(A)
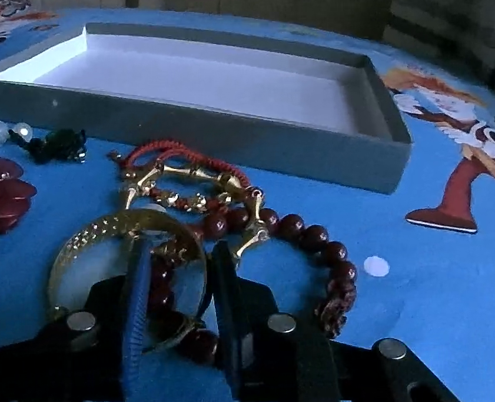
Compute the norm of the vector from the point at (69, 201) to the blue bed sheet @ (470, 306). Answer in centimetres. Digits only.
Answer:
20.1
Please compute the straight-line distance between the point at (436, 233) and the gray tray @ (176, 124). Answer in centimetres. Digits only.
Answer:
15.7
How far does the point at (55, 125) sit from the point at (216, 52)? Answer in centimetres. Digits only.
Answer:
18.2
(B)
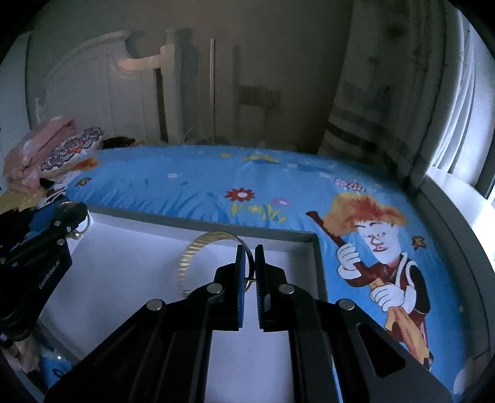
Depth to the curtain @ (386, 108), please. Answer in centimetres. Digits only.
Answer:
39.2
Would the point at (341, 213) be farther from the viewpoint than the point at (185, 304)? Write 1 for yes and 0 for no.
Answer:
1
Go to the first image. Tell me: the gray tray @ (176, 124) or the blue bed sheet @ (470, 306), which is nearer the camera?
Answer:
blue bed sheet
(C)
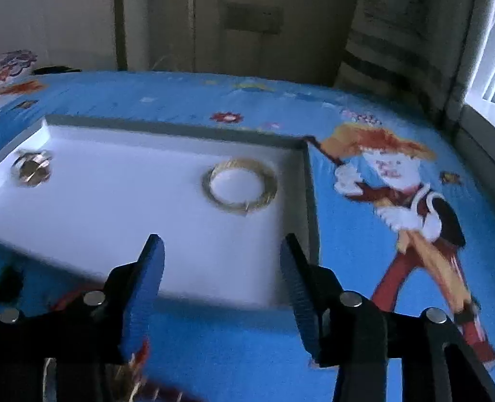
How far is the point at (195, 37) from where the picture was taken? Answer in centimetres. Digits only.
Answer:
84.1
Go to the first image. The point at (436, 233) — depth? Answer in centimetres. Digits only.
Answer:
18.1
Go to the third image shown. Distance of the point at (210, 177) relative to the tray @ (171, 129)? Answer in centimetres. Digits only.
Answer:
6.7
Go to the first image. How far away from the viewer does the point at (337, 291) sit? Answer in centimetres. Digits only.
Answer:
13.2
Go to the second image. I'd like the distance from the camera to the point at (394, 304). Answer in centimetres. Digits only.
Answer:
13.9
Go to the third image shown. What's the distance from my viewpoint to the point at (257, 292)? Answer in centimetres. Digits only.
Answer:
18.2
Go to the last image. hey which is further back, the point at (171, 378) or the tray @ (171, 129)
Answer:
tray @ (171, 129)
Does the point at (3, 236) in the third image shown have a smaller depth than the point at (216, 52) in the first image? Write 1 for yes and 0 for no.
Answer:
1
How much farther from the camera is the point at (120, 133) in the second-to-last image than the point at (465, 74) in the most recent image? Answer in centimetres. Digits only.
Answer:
50.1
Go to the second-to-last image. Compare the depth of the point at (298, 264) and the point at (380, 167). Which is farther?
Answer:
point at (380, 167)
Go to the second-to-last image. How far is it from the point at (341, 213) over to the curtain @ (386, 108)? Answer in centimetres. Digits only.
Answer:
41.8
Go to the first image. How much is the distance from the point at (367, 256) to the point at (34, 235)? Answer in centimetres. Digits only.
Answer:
15.2
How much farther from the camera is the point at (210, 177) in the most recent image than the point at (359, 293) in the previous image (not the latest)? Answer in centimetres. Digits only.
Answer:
9.9
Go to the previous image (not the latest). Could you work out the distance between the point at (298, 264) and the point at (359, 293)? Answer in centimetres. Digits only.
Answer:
7.5
